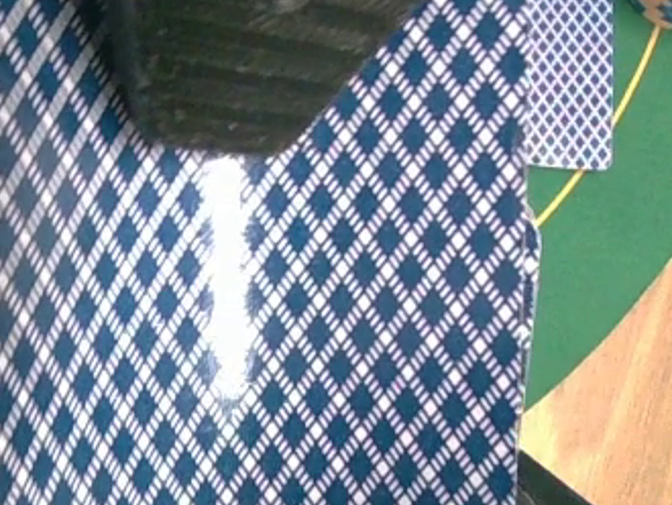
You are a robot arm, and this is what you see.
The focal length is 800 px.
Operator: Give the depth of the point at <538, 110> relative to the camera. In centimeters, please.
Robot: Somewhere near 23.5 cm.
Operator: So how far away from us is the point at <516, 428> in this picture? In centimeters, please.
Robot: The depth is 7.4 cm.
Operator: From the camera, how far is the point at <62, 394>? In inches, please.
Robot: I'd say 2.4 in.
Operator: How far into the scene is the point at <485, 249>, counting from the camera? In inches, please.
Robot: The camera is 2.8 in from the point at <485, 249>.
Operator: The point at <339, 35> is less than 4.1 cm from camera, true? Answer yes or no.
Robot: No.
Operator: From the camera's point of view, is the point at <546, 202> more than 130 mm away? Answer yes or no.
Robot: Yes.
